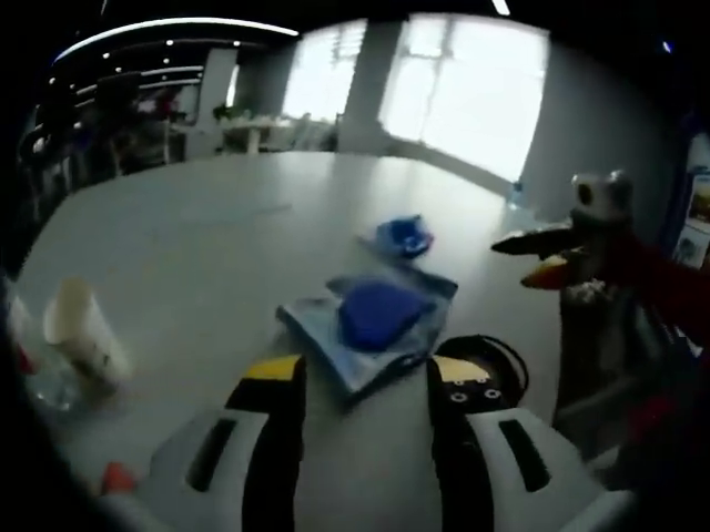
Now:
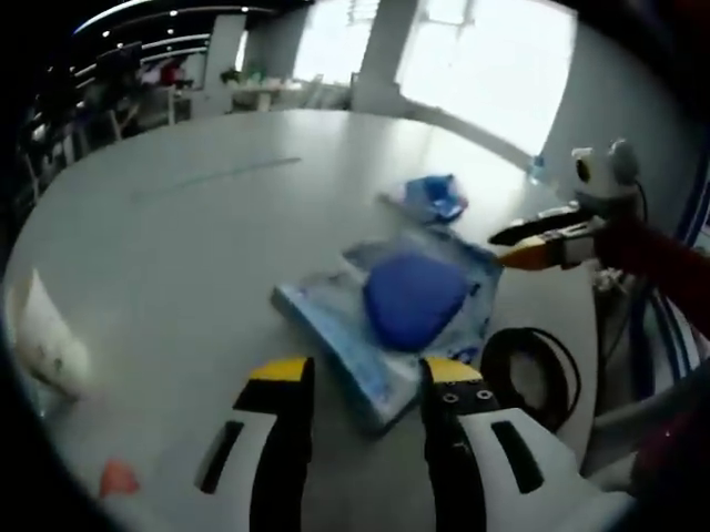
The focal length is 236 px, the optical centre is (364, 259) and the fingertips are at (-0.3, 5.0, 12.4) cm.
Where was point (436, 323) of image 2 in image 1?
[396, 332]
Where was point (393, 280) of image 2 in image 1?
[364, 302]
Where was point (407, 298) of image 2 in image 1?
[373, 315]
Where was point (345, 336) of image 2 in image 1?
[327, 340]
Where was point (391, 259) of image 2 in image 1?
[363, 287]
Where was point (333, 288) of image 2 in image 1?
[317, 309]
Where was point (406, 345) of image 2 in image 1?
[372, 347]
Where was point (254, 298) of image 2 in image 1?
[258, 317]
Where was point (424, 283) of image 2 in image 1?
[387, 304]
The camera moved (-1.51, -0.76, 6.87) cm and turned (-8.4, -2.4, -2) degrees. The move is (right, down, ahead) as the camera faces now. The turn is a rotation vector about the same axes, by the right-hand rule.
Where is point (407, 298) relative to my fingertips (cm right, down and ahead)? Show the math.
In image 1: (373, 315)
Lens distortion: small
Without the rotation = (373, 315) rotated by (8.4, 2.4, 2) degrees = (381, 280)
Disparity in x = 381 - 407 = -26 px
Pixels from centre = 381 - 364 = 17 px
Depth = (focal length · move right - pixels from centre · move ahead) / disparity = (236 · (-1.51) - 17 · 6.87) / (-26) = (-356.36 - 116.79) / (-26) = -473.15 / (-26) = 18.2 cm
Right of the camera = (x - centre x) · depth / focal length = (407 - 364) · 18.2 / 236 = 3.3 cm
Down from the camera = (y - centre y) · depth / focal length = (298 - 259) · 18.2 / 236 = 3.0 cm
Offset = (right, down, depth) - fingertips = (3.3, 3.0, 18.2) - (-0.3, 5.0, 12.4) = (3.6, -2.0, 5.8) cm
Between the fingers? no
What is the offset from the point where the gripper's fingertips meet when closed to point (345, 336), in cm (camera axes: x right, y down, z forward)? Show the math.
In image 1: (327, 340)
Lens distortion: small
Without the rotation = (327, 340) rotated by (8.4, 2.4, 2) degrees = (336, 301)
Disparity in y = 301 - 336 = -35 px
Pixels from centre = 301 - 259 = 42 px
Depth = (focal length · move down - pixels from centre · move ahead) / disparity = (236 · (-0.76) - 42 · 6.87) / (-35) = (-179.36 - 288.54) / (-35) = -467.9 / (-35) = 13.4 cm
Right of the camera = (x - centre x) · depth / focal length = (345 - 364) · 13.4 / 236 = -1.1 cm
Down from the camera = (y - centre y) · depth / focal length = (336 - 259) · 13.4 / 236 = 4.4 cm
Offset = (right, down, depth) - fingertips = (-1.1, 4.4, 13.4) - (-0.3, 5.0, 12.4) = (-0.8, -0.6, 1.0) cm
Between the fingers? maybe
